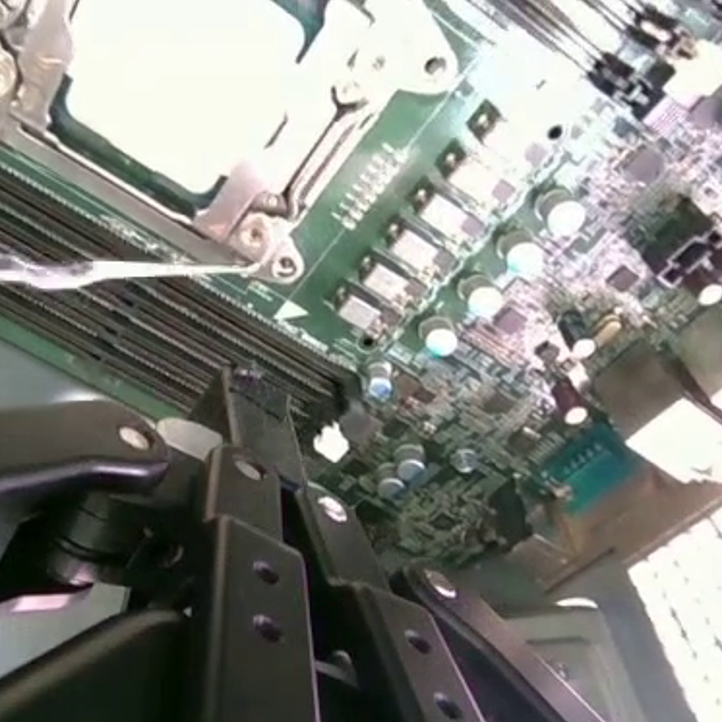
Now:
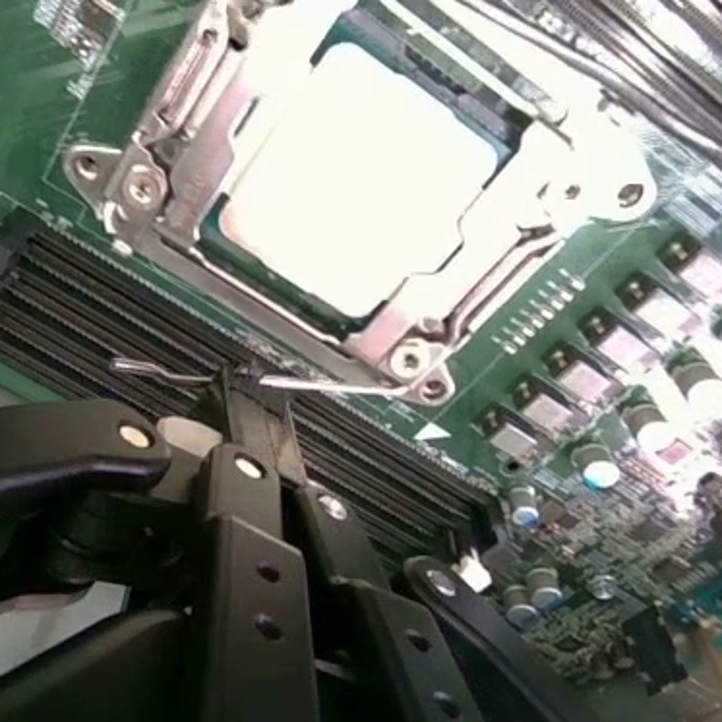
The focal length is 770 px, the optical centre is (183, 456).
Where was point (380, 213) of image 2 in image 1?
[208, 90]
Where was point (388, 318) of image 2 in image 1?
[229, 194]
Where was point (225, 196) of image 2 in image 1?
[68, 78]
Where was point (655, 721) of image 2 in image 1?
[516, 584]
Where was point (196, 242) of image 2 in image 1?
[49, 126]
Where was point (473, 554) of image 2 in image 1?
[334, 425]
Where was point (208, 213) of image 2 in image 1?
[55, 96]
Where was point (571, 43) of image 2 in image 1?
out of view
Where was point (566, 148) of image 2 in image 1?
[367, 21]
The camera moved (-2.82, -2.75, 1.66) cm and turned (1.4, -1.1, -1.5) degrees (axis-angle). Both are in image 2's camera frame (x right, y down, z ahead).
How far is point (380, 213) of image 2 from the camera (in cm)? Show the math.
Match in image 1: (208, 90)
Lens distortion: small
With the camera's turn undone = (208, 90) rotated by (-1.4, 1.1, 1.5) degrees = (232, 113)
Parallax in x = 232 - 380 = -148 px
Pixels from centre = 232 - 183 = 49 px
Depth = (focal length * move right - pixels from centre * move ahead) / parallax = (770 * (-2.82) - 49 * 1.66) / (-148) = (-2171.4 - 81.34) / (-148) = -2252.74 / (-148) = 15.2 cm
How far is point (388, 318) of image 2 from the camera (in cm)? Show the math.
Match in image 1: (229, 194)
Lens distortion: small
With the camera's turn undone = (229, 194) rotated by (-1.4, 1.1, 1.5) degrees = (250, 216)
Parallax in x = 250 - 388 = -138 px
Pixels from centre = 250 - 183 = 67 px
Depth = (focal length * move right - pixels from centre * move ahead) / parallax = (770 * (-2.82) - 67 * 1.66) / (-138) = (-2171.4 - 111.22) / (-138) = -2282.62 / (-138) = 16.5 cm
